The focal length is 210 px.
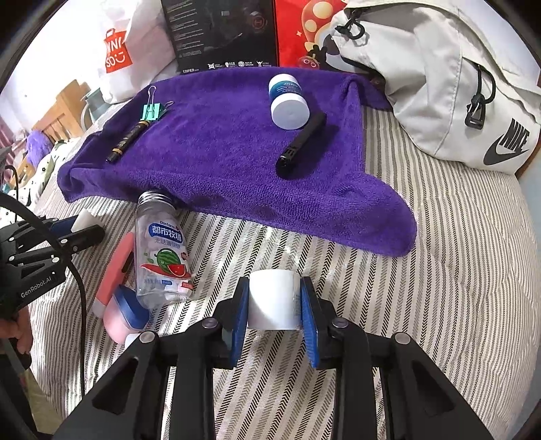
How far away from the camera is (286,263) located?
5.24 inches

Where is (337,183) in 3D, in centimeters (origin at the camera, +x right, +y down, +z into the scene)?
(3.8, -2.8, 12.0)

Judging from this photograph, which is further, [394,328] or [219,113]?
[219,113]

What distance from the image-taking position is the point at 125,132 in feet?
0.735

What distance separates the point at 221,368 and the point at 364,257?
0.359 feet

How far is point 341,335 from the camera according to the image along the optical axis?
69 millimetres

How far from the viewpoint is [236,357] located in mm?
66

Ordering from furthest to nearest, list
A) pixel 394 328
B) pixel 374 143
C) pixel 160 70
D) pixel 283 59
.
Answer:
pixel 160 70
pixel 283 59
pixel 374 143
pixel 394 328

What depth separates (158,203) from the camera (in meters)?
0.131

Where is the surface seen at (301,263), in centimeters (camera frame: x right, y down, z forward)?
(1.7, 2.1, 13.2)

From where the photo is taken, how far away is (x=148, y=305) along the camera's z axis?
0.361 ft

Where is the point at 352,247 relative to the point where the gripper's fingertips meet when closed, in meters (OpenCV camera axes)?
(0.051, -0.025, 0.004)

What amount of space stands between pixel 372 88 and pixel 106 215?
0.333 m

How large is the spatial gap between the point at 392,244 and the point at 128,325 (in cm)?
18.1

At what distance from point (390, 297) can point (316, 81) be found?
0.802ft

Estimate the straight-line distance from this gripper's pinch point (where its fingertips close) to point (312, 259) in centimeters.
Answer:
2.9

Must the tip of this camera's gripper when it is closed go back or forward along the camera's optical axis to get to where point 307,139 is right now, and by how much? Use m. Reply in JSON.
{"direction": "forward", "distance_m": 0.026}

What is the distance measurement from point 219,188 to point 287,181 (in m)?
0.059

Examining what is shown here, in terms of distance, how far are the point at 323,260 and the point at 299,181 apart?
0.211ft

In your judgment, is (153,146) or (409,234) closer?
(409,234)

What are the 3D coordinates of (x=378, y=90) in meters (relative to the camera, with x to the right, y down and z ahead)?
(0.125, -0.168, 0.186)

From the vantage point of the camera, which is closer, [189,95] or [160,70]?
[189,95]

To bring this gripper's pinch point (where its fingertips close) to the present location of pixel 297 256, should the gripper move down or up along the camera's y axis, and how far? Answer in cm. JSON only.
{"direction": "up", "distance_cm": 2.0}

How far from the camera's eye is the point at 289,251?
137mm

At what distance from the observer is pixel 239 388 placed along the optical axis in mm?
97

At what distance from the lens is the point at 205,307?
122 millimetres

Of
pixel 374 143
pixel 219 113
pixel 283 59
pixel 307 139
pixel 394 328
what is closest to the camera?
pixel 394 328
